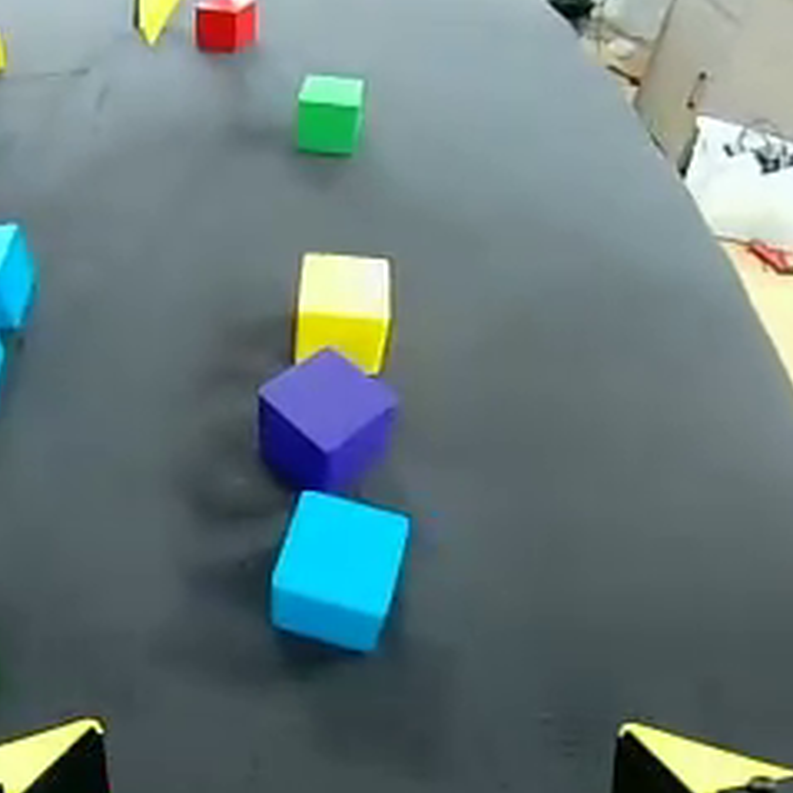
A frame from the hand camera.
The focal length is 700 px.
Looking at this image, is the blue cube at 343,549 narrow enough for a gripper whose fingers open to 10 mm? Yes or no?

No.

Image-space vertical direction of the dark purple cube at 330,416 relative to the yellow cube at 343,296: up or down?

Down.

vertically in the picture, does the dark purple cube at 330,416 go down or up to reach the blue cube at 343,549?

Down.

